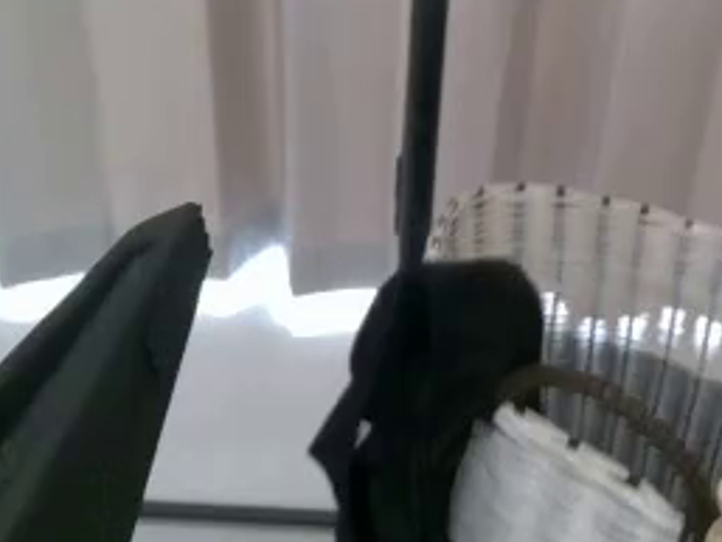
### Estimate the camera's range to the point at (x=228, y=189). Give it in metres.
That's 1.313 metres.

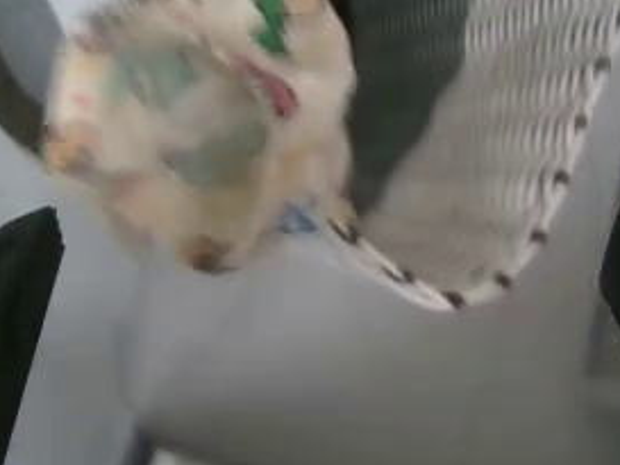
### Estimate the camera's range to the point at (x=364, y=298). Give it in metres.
That's 0.840 metres.

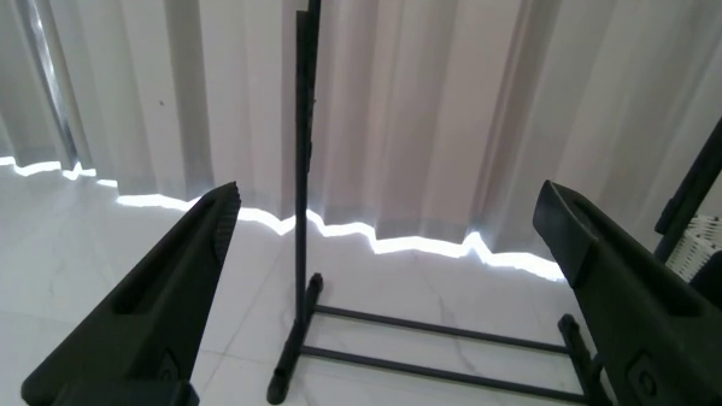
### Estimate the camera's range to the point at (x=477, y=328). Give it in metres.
That's 1.082 metres.

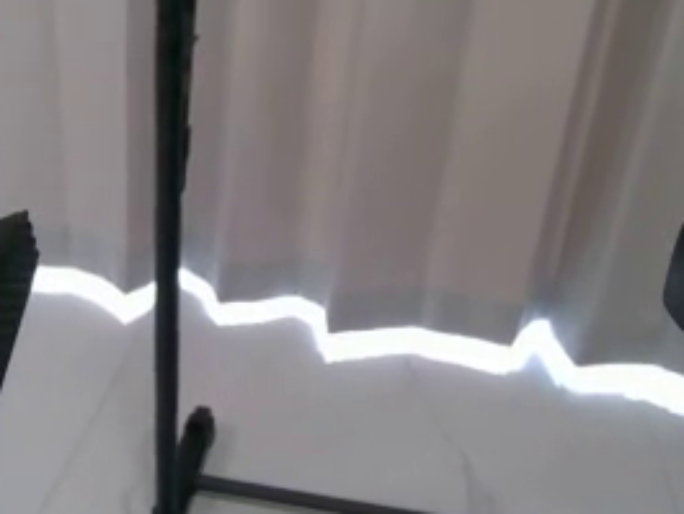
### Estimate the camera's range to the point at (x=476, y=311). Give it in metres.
That's 1.413 metres.

